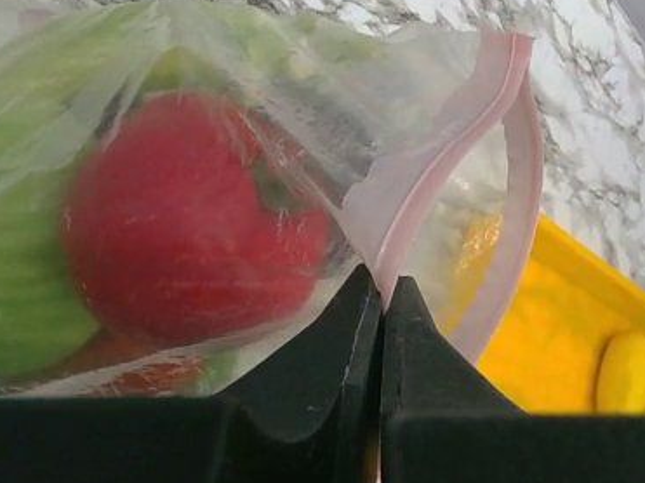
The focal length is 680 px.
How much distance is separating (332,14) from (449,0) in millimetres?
140

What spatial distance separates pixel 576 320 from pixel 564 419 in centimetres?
77.3

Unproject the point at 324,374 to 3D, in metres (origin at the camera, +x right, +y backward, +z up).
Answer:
(0.000, -0.089, -0.017)

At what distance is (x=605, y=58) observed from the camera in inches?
30.64

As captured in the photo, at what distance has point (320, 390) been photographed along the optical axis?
0.275 feet

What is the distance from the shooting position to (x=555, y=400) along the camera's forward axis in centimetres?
72.9

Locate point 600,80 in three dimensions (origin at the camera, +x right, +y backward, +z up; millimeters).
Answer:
(332, -771, 192)

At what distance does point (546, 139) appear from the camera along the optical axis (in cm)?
70.4

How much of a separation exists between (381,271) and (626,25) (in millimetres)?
820

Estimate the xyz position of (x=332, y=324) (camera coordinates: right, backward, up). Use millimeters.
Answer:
(2, -110, -13)

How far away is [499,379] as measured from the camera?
2.185 ft

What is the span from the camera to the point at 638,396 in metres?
0.747

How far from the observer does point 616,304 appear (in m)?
0.767

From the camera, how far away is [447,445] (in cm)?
3.2

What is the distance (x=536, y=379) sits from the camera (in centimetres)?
70.4

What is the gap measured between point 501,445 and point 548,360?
73.5cm

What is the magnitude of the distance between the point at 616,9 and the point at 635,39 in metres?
0.057
